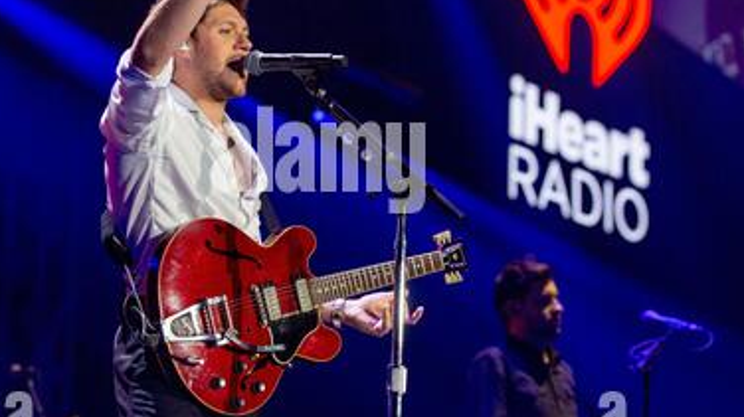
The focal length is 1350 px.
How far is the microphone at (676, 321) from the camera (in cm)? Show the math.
Edge pixels: (641, 312), (703, 330)
Actual size across the line of sight ~ 29.0 cm
Apparent size = sqrt((703 - 641)**2 + (330 - 312)**2) = 65 px
Distance from the camera = focal length * actual size / apparent size = 1350 * 29.0 / 65 = 602.3 cm
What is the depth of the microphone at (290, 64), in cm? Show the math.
Edge pixels: (245, 63), (348, 63)
Actual size across the line of sight ~ 29.8 cm
Apparent size = 348 - 245 = 103 px
Distance from the camera = focal length * actual size / apparent size = 1350 * 29.8 / 103 = 390.6 cm
